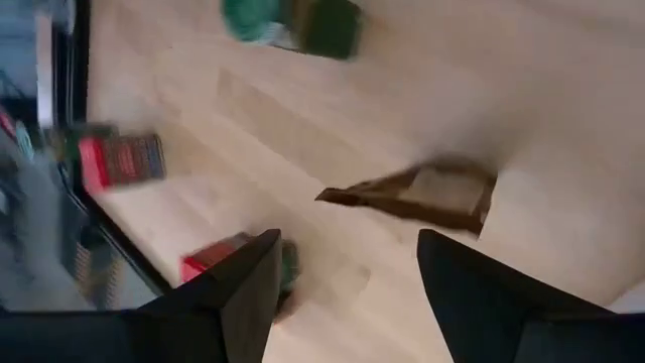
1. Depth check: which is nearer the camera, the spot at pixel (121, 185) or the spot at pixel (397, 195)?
the spot at pixel (397, 195)
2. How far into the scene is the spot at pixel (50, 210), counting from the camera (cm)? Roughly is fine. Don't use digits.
three hundred sixteen centimetres
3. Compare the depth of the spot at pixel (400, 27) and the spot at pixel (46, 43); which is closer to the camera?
the spot at pixel (400, 27)
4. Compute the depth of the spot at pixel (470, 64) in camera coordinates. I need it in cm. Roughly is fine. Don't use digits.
twenty-two centimetres
